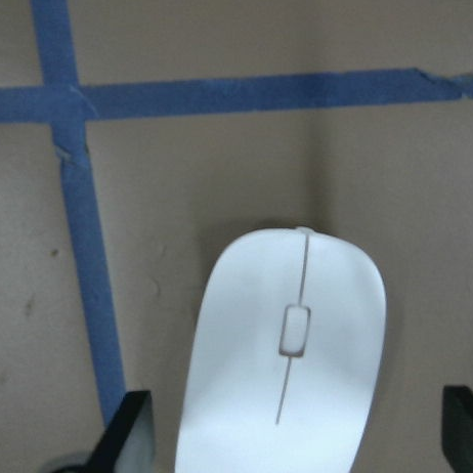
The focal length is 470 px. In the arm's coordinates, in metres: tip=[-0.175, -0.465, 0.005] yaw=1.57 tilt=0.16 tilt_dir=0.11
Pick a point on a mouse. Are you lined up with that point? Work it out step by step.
Mouse: pixel (283, 360)
Where the gripper would land: (295, 402)
Gap right in the image ~ -0.005 m
Gap up in the image ~ 0.022 m
Image right, in the arm's axes = (cos(yaw), sin(yaw)) = (cos(1.57), sin(1.57)) = (0.001, 1.000)
Image up, in the arm's axes = (-sin(yaw), cos(yaw)) = (-1.000, 0.001)
Move = gap right * image right + gap up * image up = -0.005 * (0.001, 1.000) + 0.022 * (-1.000, 0.001) = (-0.022, -0.005) m
Goal = tip + move = (-0.175, -0.465) + (-0.022, -0.005) = (-0.197, -0.470) m
Distance to move = sqrt((-0.022)**2 + (-0.005)**2) = 0.023 m
Lined up (within 0.02 m)? 0.023 >= 0.02, so no
